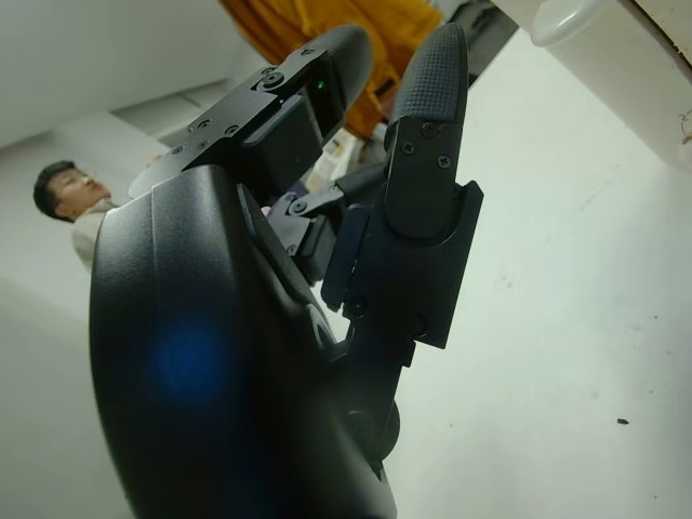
Quick one: the surface at x=430, y=450 nearer the lens than the surface at x=678, y=384? Answer yes or no.
No
Guess how far the surface at x=127, y=43 is from the lens. Report lengths in centimetres. Reply in plain English.
Estimated at 208.2 cm.
Is it the surface at x=519, y=125 or the surface at x=456, y=243 that's closer to the camera? Reply in plain English.
That would be the surface at x=456, y=243.
Find the depth of the surface at x=77, y=349. Report lengths in centimetres. Reply in plain English.
The camera is 162.3 cm from the surface at x=77, y=349.
Compute the depth of the surface at x=67, y=270 in camera coordinates. Report lengths in centimetres. Reply in plain English.
175.0 cm, roughly.
How far is the surface at x=77, y=349 to the surface at x=456, y=243, in centimetres? Reply in plain English.
I'd say 212.0 cm.
How far is the surface at x=678, y=384 from the surface at x=519, y=125, in centimetres? Reply in plain English.
roughly 27.8 cm
